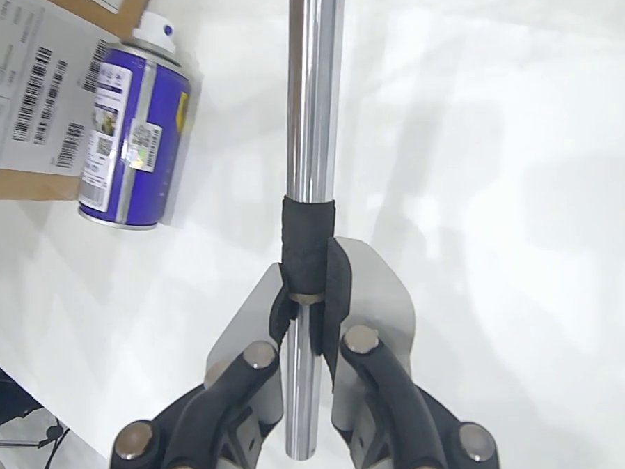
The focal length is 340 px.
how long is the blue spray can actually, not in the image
around 12.8 cm
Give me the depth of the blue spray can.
around 17.6 cm
